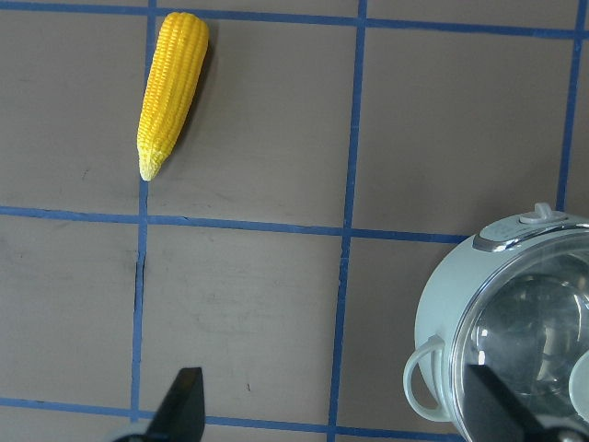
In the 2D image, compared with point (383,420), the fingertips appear higher.
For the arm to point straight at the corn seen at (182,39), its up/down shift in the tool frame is 21.7 cm up.
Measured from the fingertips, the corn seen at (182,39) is 39.8 cm away.
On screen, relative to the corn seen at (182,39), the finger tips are lower.
